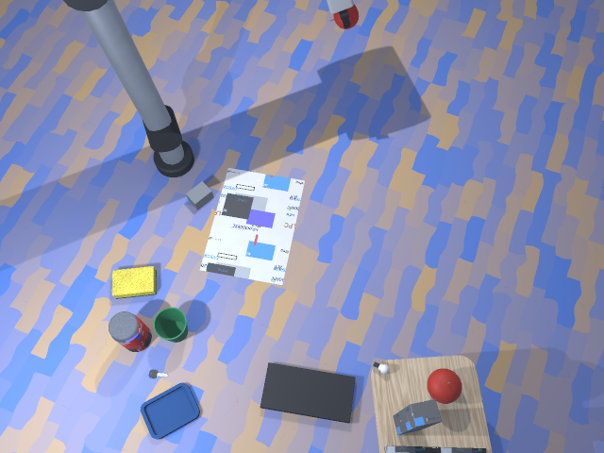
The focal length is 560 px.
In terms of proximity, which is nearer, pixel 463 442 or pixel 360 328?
pixel 463 442

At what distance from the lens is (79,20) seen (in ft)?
5.682

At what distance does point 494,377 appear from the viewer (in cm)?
129.3

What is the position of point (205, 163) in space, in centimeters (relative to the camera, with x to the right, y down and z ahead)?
(-26.2, -17.0, 152.5)

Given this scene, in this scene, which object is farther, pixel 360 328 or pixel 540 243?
pixel 540 243

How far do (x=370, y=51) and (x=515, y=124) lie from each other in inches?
18.53

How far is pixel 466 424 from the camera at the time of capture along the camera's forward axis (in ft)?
3.680

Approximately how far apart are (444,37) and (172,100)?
2.741ft

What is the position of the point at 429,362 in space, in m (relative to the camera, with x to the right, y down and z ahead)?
(0.266, 0.283, 1.171)

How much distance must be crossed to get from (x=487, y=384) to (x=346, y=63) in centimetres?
96.6

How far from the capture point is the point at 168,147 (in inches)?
54.67

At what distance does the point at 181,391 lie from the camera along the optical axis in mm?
1279

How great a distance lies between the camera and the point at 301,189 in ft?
4.897

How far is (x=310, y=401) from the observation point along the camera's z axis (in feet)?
4.109

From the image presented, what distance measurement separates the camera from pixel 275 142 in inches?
61.07

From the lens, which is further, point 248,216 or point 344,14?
point 248,216

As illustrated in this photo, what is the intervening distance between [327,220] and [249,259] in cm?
22.5
